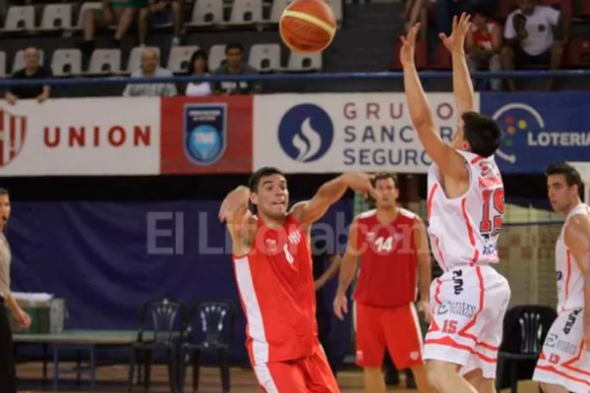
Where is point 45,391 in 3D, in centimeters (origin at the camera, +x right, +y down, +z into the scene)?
(-266, 208, 1252)

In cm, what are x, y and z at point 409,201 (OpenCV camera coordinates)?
(141, 7, 1446)

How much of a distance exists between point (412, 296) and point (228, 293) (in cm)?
495

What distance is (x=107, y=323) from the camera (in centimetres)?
1502

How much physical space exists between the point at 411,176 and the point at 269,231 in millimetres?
7340

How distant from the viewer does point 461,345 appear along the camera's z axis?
6602mm

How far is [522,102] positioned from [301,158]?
2417 mm

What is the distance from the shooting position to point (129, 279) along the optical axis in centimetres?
1500

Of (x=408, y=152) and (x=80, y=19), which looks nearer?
(x=408, y=152)

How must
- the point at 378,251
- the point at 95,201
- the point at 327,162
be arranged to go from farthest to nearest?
the point at 95,201 > the point at 327,162 > the point at 378,251

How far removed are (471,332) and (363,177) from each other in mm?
1087

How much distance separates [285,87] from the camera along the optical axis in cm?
1498

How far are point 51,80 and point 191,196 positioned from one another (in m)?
2.68

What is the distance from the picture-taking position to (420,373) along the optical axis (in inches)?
386

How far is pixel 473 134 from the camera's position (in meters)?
6.68

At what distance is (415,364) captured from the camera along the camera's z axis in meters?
9.81

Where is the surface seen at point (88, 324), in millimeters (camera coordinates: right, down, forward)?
(-2640, 1645, 15039)

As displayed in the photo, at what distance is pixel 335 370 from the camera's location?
13578 millimetres

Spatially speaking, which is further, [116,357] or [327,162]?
[116,357]

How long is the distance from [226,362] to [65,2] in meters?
8.08

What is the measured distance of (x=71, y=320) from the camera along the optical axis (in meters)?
15.1

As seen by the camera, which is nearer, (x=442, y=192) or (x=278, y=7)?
(x=442, y=192)

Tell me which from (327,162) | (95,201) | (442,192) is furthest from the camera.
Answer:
(95,201)
